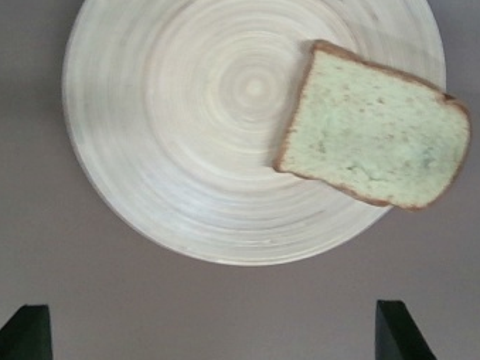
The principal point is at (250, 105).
Input: Tell me where the bread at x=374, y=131 is, measured from the fingertips: x, y, z in cm, camera axes x right, y down, z forward.
Output: (11.0, -4.2, 28.0)
